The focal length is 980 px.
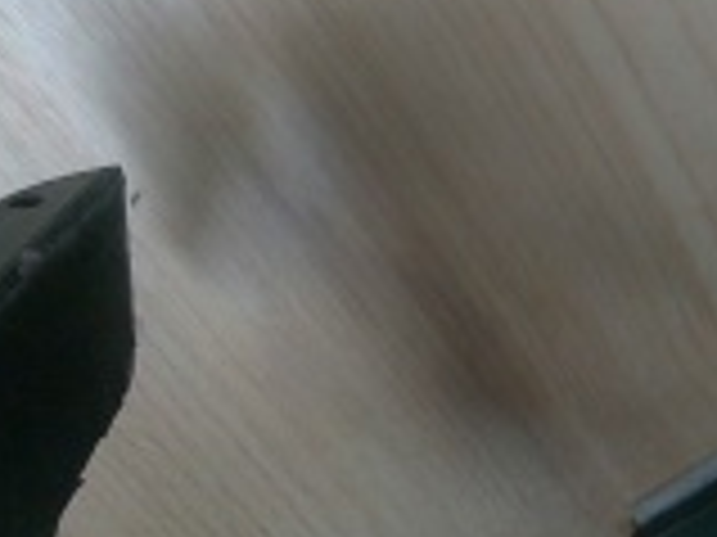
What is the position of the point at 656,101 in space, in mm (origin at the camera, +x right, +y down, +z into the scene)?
(32, -18, 104)

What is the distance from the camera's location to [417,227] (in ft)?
0.372

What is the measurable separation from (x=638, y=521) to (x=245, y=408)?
0.175 ft

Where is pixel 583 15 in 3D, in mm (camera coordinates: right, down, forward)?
(24, -27, 101)

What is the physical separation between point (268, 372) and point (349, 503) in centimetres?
2.2

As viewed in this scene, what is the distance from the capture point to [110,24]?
4.14 inches

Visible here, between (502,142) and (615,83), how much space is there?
0.014m

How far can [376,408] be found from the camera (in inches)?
4.93

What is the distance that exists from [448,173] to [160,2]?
0.037 m

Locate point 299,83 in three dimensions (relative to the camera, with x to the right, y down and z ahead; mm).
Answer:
(-6, -20, 106)

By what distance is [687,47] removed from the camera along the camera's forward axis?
10.1cm

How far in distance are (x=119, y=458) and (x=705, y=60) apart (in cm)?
8.8

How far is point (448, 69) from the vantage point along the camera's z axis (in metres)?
0.104

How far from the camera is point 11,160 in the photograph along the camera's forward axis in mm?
113

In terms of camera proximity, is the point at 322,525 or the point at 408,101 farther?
the point at 322,525

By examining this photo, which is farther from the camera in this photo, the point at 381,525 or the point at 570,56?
the point at 381,525

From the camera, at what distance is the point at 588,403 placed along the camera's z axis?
123 mm

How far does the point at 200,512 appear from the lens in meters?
0.135

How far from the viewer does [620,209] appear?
0.362 ft

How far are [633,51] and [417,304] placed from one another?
39 mm
